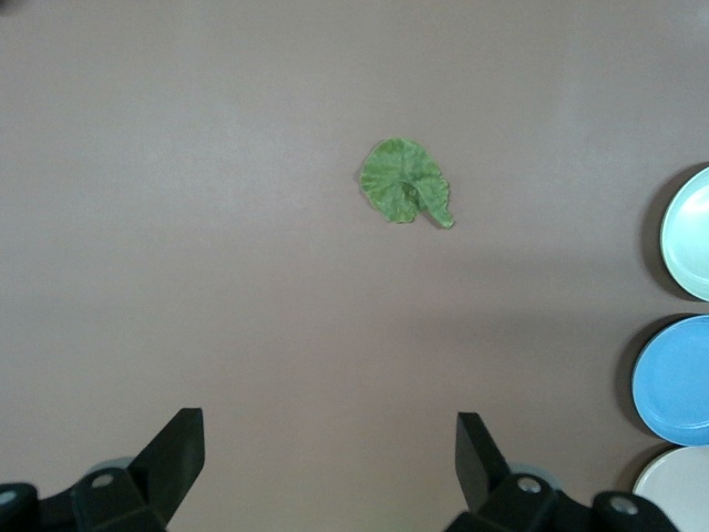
[INFO] the mint green plate camera range (inches): 23
[INFO] the lettuce leaf len (inches): 6
[INFO] the lettuce leaf - width (inches): 4
